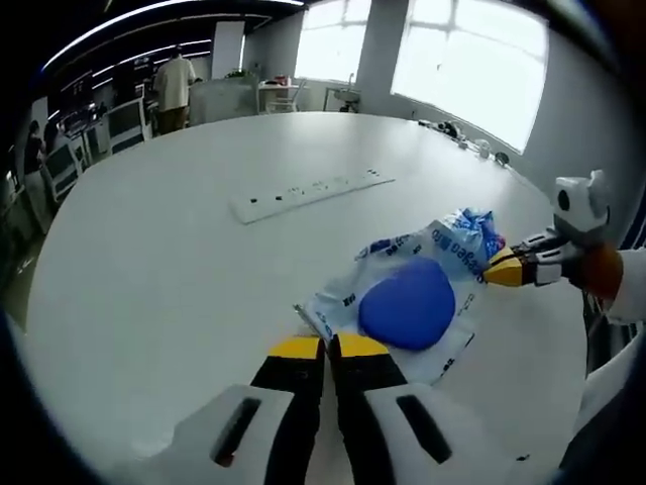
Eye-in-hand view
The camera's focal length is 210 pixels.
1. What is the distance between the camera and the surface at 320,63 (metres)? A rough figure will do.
2.8 meters.
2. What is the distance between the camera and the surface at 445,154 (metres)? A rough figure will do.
0.7 meters.
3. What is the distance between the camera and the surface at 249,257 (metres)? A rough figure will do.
0.2 meters.
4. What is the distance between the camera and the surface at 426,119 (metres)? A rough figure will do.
2.0 meters.
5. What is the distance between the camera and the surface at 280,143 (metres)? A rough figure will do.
0.4 meters.
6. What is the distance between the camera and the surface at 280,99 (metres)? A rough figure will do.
2.6 meters.
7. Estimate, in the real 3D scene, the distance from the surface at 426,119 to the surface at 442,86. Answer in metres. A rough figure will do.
0.5 meters.
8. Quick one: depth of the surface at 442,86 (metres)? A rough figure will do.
1.7 meters.
